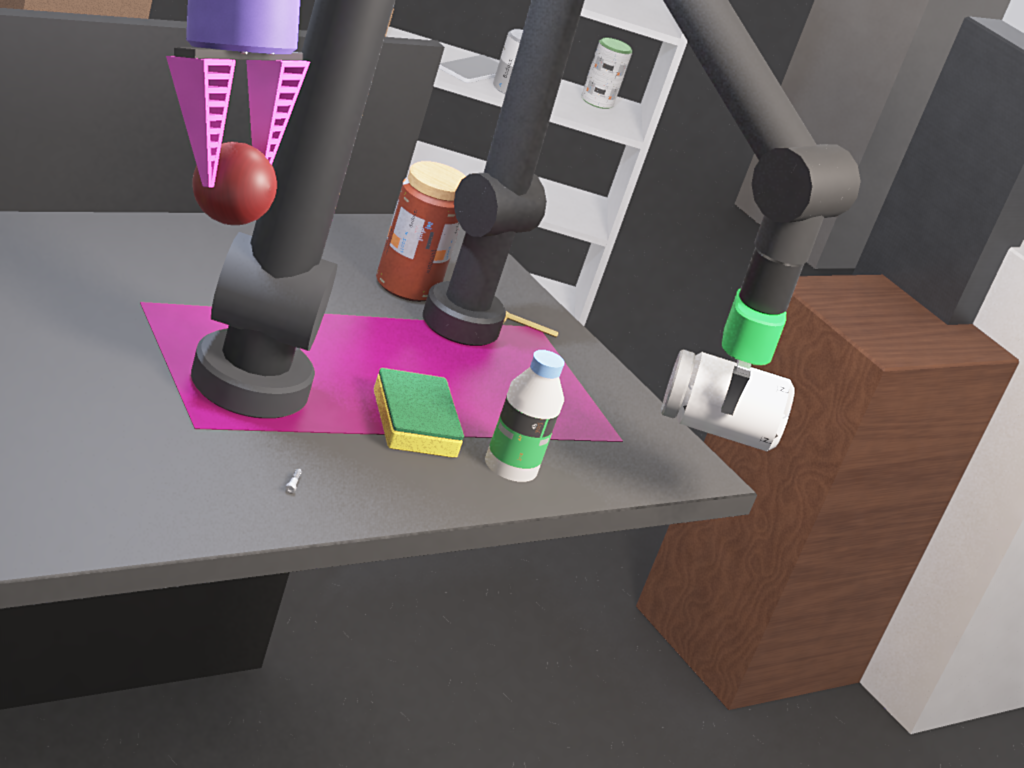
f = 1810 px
The ball at 237,186 further away than the sponge at 418,413?
No

Checking: how far is the jar at 707,395 from my camera right now? [m] A rough figure will do.
1.7 metres

How far is the hex key at 531,325 from me, looking through this camera? [m] A rough figure will do.
2.1 metres

The point at 197,217 — depth? [m] A rough figure will do.
2.0 metres

What's the length of the vector from the sponge at 418,413 to the jar at 707,395? [m] A rough figure will do.
0.3 metres

From the viewpoint of this shot, is the point at 304,626 under 1 metre away?
No

How far is the point at 299,331 from where the picture was taken? [m] A rough figure will do.
1.7 metres

